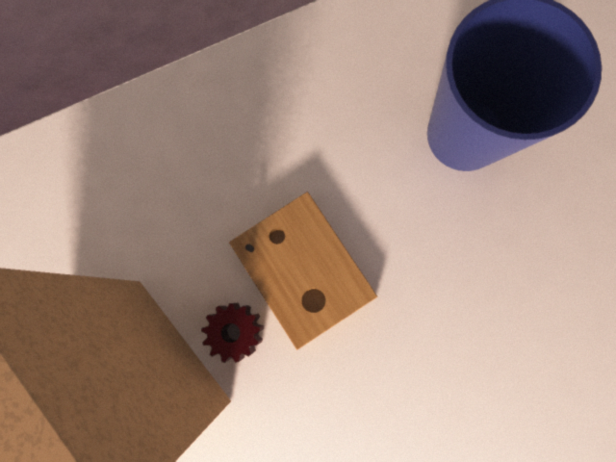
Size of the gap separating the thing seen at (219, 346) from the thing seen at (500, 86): 16 cm
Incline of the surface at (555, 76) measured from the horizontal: 84 degrees
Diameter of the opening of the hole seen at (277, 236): 1 cm
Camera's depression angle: 82 degrees
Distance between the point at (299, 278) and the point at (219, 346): 7 cm
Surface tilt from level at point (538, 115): 84 degrees
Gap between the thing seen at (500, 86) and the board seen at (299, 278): 9 cm
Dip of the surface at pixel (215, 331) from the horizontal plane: 0 degrees
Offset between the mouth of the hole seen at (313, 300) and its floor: 1 cm
